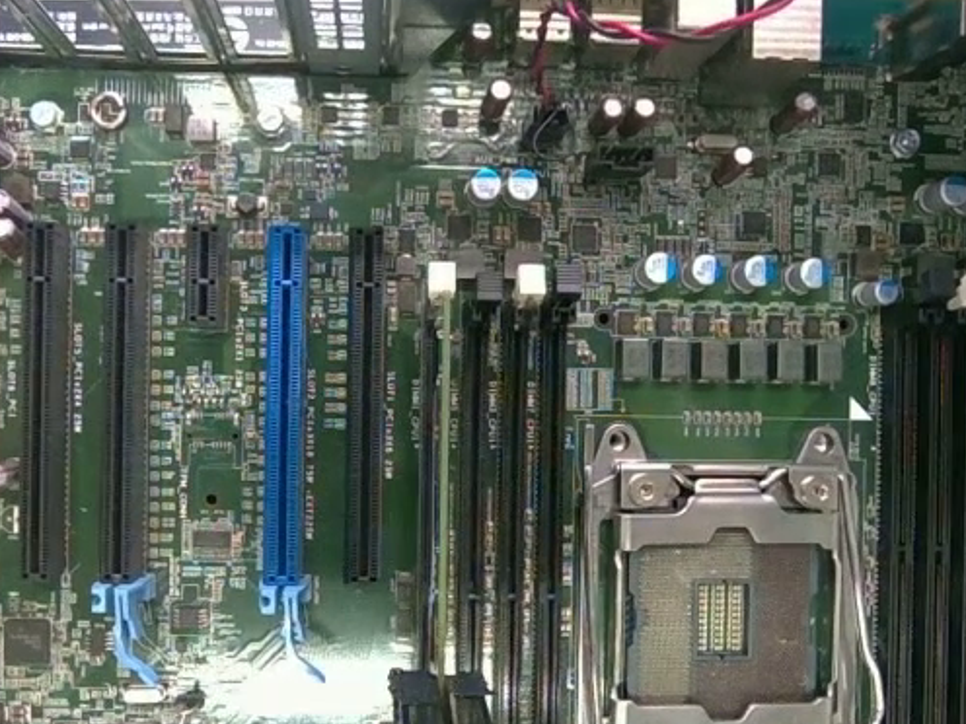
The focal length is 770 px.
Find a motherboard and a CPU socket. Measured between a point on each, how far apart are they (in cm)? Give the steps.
Motherboard: at (335, 384), depth ~ 20.1 cm
CPU socket: at (725, 666), depth ~ 20.3 cm
Offset across the image ~ 12.8 cm
Depth offset = 20.3 - 20.1 = 0.2 cm
Straight-line distance = sqrt(offset across the image**2 + depth offset**2) = sqrt(12.8**2 + 0.2**2) = 12.8 cm
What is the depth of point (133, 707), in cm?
20.0
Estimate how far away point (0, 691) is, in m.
0.198
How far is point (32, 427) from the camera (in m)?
0.195
